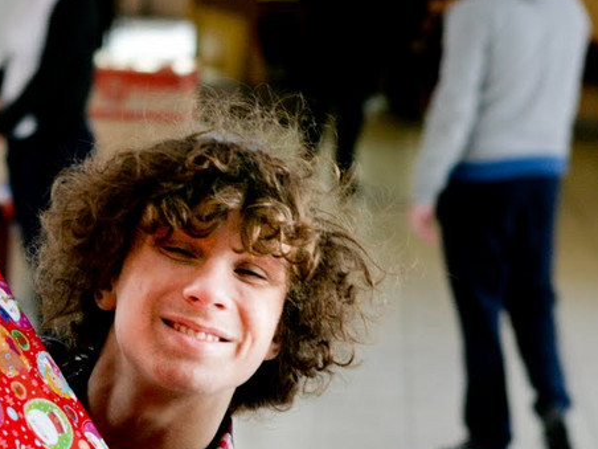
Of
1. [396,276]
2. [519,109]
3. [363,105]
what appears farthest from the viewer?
[363,105]

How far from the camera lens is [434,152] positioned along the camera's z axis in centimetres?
473

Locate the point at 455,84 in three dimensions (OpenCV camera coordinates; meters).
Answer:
(0.44, -0.40, 4.75)

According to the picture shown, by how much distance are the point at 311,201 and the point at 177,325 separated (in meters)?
0.20

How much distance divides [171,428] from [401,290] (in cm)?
627

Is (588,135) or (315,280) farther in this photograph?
(588,135)

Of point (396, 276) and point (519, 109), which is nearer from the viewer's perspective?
point (396, 276)

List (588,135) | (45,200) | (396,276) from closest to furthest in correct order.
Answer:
1. (396,276)
2. (45,200)
3. (588,135)

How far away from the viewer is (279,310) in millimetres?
1400

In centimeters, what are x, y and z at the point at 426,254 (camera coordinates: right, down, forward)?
(62, 15, 817)

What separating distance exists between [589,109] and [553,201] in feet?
24.3

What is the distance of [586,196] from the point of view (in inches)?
385

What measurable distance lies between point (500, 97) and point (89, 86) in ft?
5.99

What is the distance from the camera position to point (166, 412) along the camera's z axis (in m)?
1.36

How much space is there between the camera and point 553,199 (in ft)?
15.9

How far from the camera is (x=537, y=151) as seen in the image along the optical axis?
480cm

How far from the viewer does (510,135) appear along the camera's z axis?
4771mm

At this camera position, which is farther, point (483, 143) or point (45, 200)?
point (45, 200)

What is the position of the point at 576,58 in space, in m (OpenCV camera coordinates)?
(0.81, -0.48, 4.95)

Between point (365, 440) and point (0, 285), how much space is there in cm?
429

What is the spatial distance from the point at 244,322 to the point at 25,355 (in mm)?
254

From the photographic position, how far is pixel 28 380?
111 centimetres

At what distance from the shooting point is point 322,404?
5.74 m
